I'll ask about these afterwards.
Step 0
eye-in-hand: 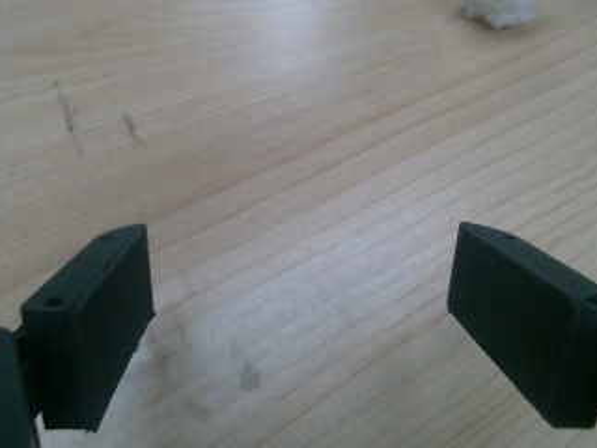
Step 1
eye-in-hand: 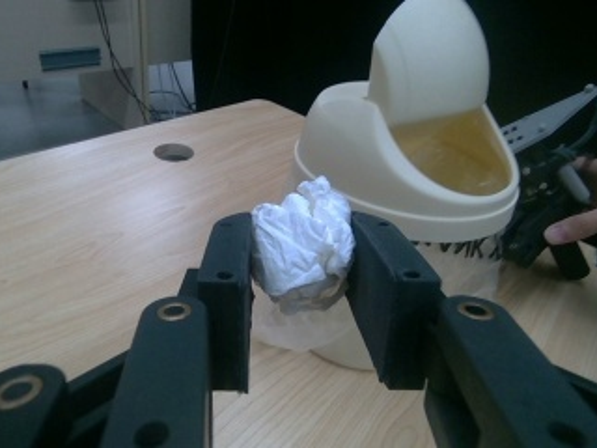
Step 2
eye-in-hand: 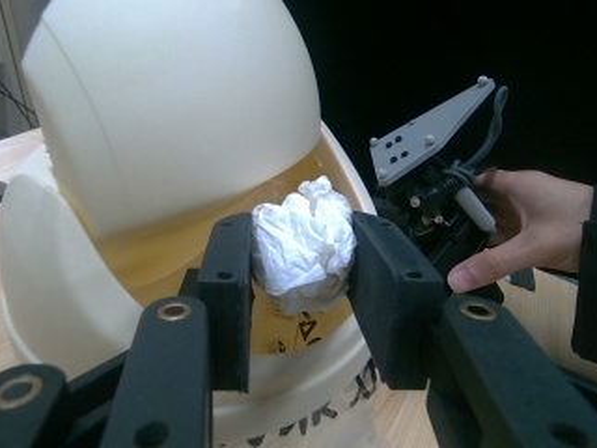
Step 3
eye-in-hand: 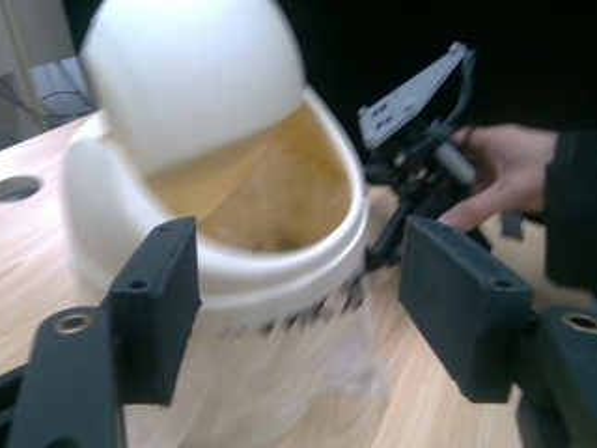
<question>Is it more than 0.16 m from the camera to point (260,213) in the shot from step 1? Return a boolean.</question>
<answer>False</answer>
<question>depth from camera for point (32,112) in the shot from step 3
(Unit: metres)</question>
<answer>1.368 m.</answer>
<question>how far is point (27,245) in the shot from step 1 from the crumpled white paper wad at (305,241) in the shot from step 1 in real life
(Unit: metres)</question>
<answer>0.325 m.</answer>
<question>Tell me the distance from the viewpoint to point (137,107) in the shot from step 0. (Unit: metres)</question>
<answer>0.160 m.</answer>
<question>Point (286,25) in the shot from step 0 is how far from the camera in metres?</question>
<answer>0.193 m.</answer>
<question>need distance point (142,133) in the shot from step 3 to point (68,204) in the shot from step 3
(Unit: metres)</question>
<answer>0.047 m.</answer>
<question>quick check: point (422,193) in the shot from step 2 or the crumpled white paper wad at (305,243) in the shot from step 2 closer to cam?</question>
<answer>The crumpled white paper wad at (305,243) in the shot from step 2.</answer>
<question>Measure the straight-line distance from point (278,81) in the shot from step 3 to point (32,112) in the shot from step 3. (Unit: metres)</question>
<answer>1.582 m.</answer>
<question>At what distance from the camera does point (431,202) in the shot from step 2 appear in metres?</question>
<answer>0.258 m.</answer>
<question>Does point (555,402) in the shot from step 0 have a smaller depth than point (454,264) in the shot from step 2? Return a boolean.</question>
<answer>True</answer>
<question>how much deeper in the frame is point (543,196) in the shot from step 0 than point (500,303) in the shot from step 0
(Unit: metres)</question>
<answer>0.077 m.</answer>
